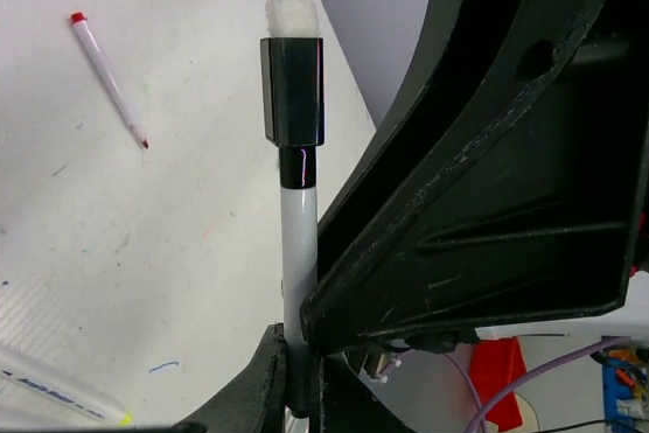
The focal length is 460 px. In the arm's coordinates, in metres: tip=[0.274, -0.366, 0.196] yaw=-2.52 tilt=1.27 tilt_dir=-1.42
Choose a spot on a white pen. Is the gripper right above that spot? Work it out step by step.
White pen: at (90, 42)
Spot straight below the gripper: (312, 330)
Offset right in the picture ≈ 0.006 m (as if seen from straight overhead; perspective puts the point's pixel left of the landing spot)
Offset up in the picture ≈ 0.182 m
Picture right, in the arm's axes = (cos(yaw), sin(yaw)) = (cos(-2.52), sin(-2.52)) = (-0.813, -0.582)
Picture up, in the arm's axes = (-sin(yaw), cos(yaw)) = (0.582, -0.813)
Move = offset right × picture right + offset up × picture up = 0.006 × (-0.813, -0.582) + 0.182 × (0.582, -0.813) = (0.101, -0.151) m
New position = tip + move = (0.274, -0.366) + (0.101, -0.151) = (0.375, -0.517) m
Distance to move = √(0.101² + (-0.151)²) = 0.182 m
Lined up (within 0.02 m)? 0.182 ≥ 0.02, so no
